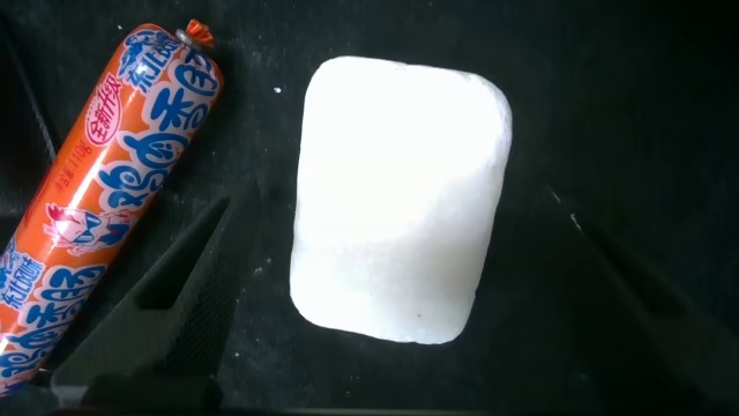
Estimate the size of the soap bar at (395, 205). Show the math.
Physical size ≈ 8.1 cm
Edge pixels: (377, 337), (415, 66)
Apparent size = √((415 - 377)² + (337 - 66)²) = 274 px
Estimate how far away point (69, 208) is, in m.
0.113
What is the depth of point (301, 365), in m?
0.154
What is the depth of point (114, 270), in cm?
14.5
